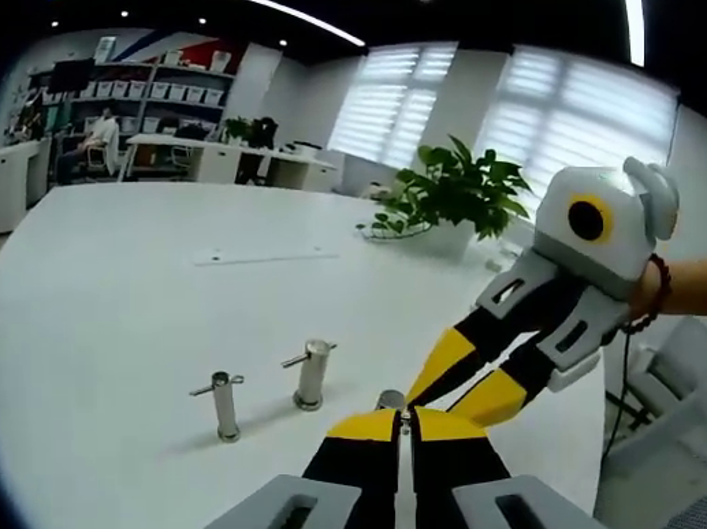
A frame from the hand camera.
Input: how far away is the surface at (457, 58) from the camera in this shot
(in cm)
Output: 257.5 cm
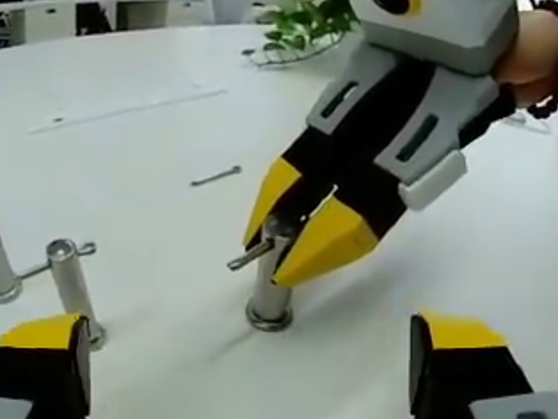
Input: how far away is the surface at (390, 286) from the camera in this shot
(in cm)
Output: 24.1 cm
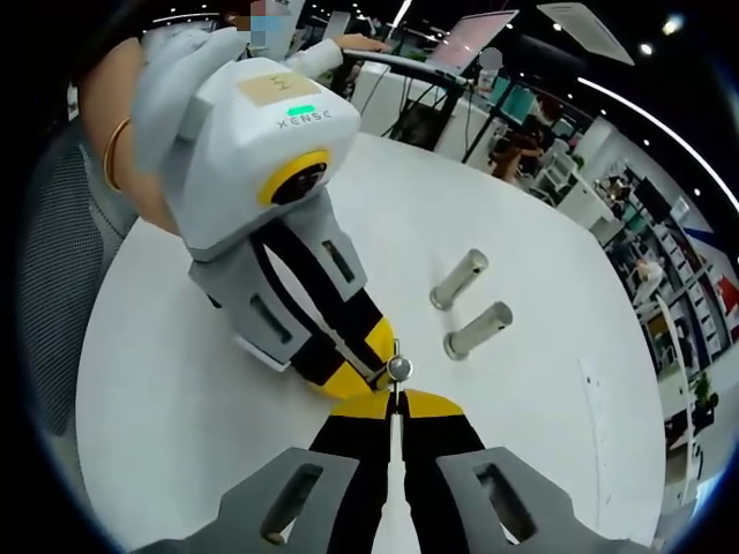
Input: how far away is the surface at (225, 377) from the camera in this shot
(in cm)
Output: 13.1 cm
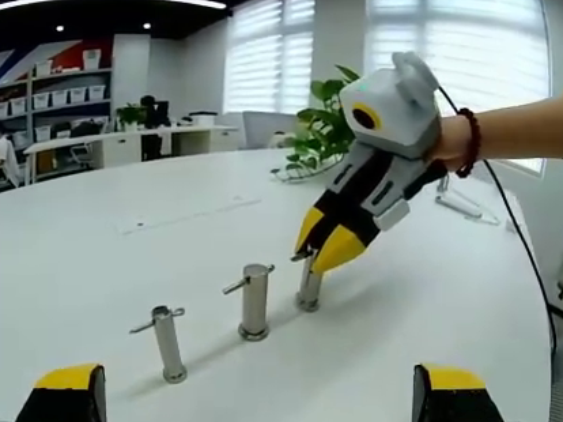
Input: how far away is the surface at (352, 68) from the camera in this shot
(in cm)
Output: 262.7 cm
